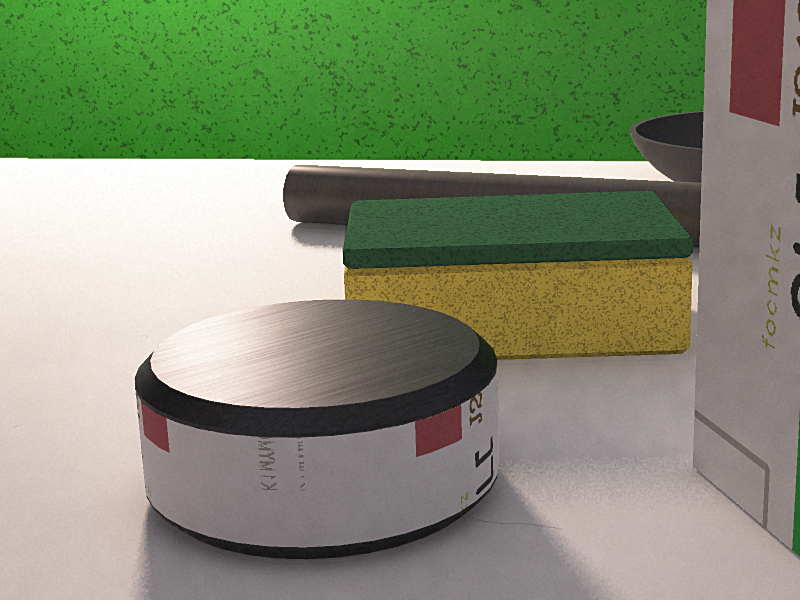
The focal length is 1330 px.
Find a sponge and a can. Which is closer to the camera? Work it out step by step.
Sponge: pixel (532, 269), depth ~ 39.3 cm
Can: pixel (318, 427), depth ~ 27.4 cm
Comparison: 27.4 < 39.3
Closer to the camera: can
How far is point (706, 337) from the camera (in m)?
0.308
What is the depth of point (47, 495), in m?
0.322
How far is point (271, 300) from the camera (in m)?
0.472
